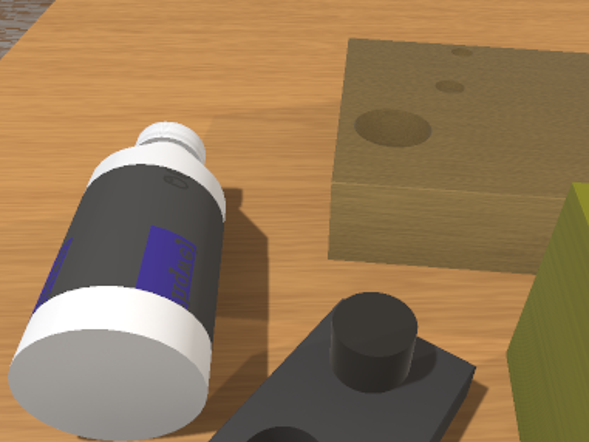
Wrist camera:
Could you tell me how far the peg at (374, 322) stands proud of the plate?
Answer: 1.8 cm
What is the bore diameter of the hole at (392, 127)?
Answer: 3.4 cm
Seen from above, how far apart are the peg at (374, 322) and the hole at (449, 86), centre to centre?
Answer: 16.0 cm
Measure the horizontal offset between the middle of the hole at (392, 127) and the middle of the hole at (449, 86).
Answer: 5.4 cm
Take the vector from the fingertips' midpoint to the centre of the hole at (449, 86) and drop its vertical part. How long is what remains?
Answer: 22.5 cm
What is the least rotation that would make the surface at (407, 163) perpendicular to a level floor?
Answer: 90 deg
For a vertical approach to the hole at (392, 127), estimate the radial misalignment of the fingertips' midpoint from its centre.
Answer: 17.5 cm
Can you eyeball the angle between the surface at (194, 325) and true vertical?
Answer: 28 deg
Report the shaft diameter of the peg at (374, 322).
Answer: 2.6 cm
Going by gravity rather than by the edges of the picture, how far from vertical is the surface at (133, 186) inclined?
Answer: 90 deg
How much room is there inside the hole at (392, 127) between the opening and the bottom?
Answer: 1.7 cm
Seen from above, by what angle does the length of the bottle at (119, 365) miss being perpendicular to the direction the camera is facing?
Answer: 88 deg
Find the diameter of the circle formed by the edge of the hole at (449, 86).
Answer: 1.5 cm
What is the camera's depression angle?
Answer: 38 deg
